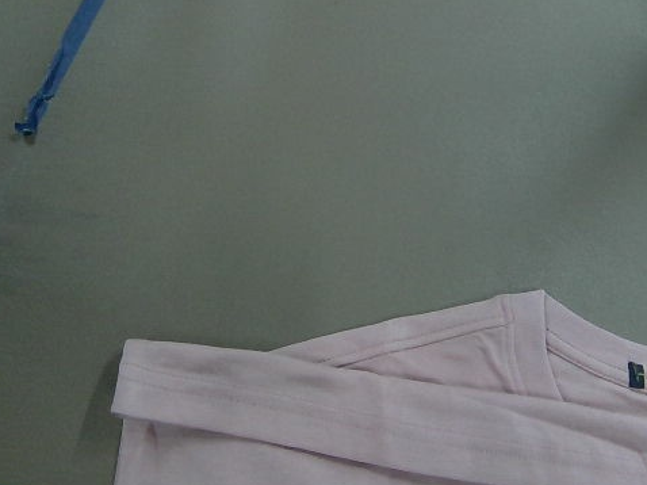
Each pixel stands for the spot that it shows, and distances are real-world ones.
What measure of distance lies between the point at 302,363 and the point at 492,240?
118 millimetres

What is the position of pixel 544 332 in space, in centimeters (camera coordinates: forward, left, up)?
(30.5, -10.9, -4.4)

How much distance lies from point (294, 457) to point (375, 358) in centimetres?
5.6

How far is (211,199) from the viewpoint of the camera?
307 millimetres

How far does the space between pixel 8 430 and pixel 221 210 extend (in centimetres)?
12.7

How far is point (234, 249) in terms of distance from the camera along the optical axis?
299 mm

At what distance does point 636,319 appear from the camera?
31.5 cm

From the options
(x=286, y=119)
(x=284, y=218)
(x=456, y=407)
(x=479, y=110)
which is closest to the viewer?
(x=456, y=407)

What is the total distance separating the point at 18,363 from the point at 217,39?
190mm

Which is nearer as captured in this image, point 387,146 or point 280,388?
point 280,388

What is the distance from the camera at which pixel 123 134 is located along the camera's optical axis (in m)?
0.31

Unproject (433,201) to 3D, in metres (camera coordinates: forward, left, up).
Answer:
(0.325, -0.057, 0.022)

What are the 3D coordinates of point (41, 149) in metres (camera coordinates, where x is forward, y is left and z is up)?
(0.304, 0.133, 0.044)

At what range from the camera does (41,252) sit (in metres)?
0.28

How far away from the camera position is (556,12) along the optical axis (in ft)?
1.29

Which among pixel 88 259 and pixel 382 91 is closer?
pixel 88 259

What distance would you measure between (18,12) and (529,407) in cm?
32.2

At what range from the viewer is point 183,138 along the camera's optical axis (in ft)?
1.04

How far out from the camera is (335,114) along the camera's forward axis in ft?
1.10

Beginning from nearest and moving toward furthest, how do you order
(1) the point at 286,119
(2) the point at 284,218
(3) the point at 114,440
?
(3) the point at 114,440, (2) the point at 284,218, (1) the point at 286,119

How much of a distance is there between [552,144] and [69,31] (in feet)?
0.88

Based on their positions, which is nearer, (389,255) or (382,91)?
(389,255)

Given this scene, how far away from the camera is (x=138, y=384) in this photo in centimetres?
26.6
